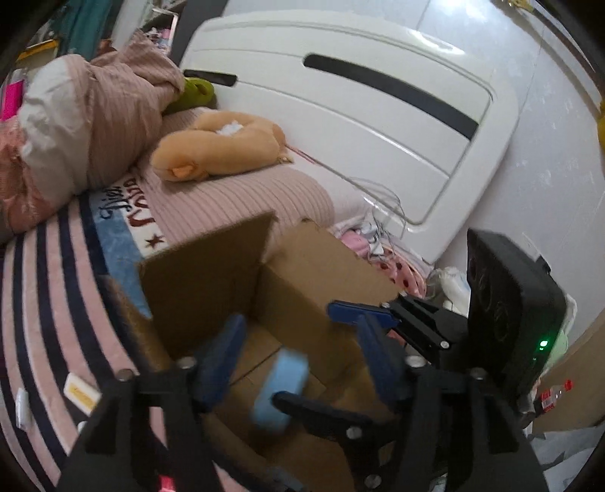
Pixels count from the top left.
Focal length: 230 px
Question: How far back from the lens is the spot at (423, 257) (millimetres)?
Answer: 530

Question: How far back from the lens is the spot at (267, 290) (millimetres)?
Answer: 258

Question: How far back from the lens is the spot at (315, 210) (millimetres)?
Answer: 404

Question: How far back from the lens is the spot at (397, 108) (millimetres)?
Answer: 449

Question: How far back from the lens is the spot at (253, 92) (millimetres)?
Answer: 649

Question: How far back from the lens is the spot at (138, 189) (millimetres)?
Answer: 433

